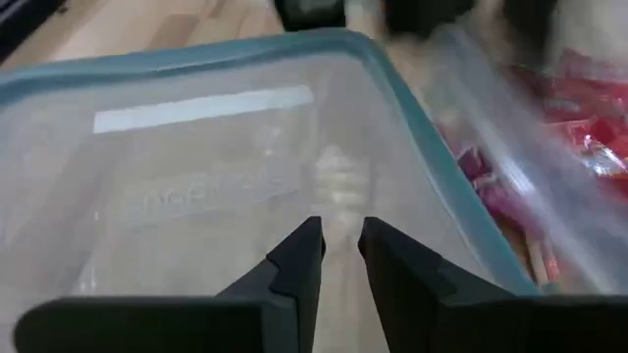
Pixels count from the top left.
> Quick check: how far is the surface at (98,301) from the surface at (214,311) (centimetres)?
1.3 centimetres.
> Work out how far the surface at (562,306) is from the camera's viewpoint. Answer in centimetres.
3.5 centimetres.
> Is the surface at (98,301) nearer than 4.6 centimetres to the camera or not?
Yes.
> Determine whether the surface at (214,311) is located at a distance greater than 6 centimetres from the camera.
No.
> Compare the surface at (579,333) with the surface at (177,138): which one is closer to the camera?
The surface at (579,333).
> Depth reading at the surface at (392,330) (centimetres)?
8.0 centimetres.
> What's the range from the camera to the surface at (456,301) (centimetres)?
5.5 centimetres.
